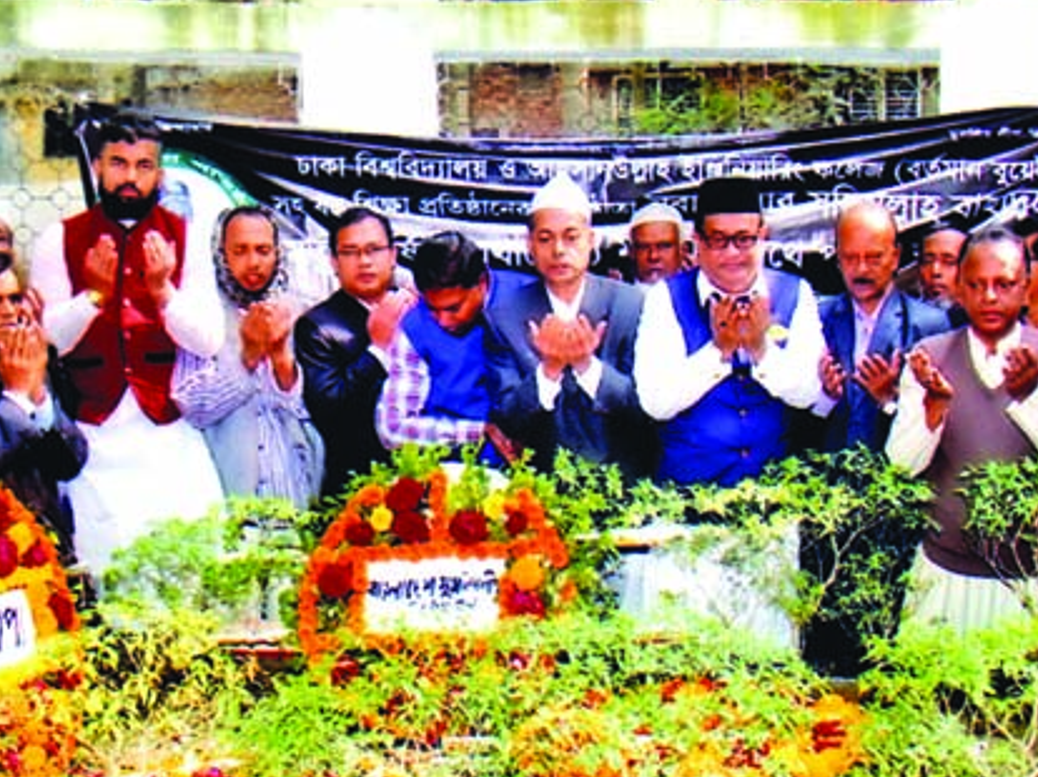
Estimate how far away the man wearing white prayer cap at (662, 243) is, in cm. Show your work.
Endpoints: (651, 202), (651, 285)
Physical span ≈ 34.6 cm
Span in pixels = 285 - 202 = 83 px
Focal length ≈ 1610 px
Depth = focal length × physical span / span in pixels = 1610 × 34.6 / 83 = 671.2 cm
